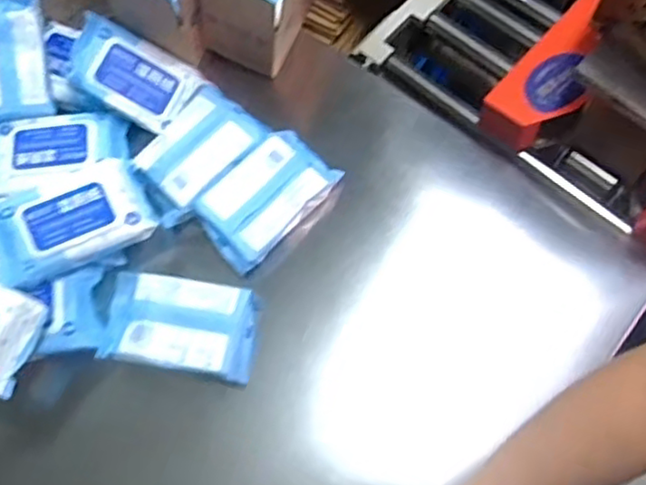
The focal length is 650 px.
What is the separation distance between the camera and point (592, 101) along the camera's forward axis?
2.526ft

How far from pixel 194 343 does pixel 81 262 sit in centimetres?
16.3

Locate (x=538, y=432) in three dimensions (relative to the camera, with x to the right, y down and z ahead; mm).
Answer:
(146, 129, 439)

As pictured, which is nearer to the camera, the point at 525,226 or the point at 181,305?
the point at 181,305

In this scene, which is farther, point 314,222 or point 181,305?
point 314,222

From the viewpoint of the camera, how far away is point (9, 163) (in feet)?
2.703

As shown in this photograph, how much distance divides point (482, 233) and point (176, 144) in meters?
0.406

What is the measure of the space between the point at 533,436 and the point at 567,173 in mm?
520

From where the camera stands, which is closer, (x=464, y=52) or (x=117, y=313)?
(x=117, y=313)

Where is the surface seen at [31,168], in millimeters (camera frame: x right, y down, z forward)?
(-367, -94, 821)

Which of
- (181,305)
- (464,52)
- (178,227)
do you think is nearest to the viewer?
(181,305)

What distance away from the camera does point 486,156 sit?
2.845 ft

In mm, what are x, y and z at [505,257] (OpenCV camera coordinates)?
(235, 19, 837)

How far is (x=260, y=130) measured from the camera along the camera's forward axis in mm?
836

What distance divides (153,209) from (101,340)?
6.56 inches

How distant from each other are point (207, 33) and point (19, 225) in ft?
1.113

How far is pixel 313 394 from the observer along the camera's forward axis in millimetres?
782

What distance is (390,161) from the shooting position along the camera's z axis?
0.855 meters

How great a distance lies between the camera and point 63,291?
761 millimetres

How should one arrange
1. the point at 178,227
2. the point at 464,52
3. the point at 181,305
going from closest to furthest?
the point at 181,305
the point at 178,227
the point at 464,52

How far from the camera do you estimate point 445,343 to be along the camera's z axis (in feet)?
2.690

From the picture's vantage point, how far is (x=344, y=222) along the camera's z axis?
83.0 cm

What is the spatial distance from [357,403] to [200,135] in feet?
1.258
